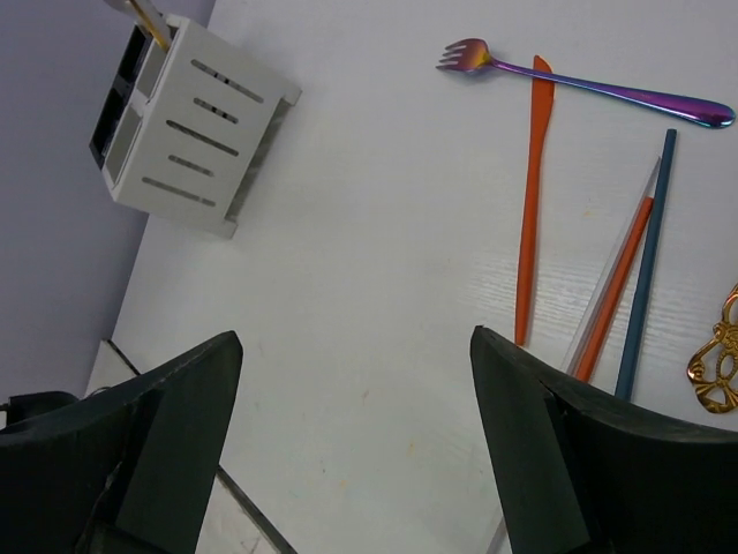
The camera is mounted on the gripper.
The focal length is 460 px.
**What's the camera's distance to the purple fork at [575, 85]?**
26.8 centimetres

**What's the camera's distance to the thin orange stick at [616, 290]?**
22.7 centimetres

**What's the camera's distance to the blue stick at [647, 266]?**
22.0 centimetres

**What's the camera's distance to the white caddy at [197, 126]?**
45.1 centimetres

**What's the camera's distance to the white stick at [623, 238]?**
23.3 centimetres

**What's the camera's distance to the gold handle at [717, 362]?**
19.2 centimetres

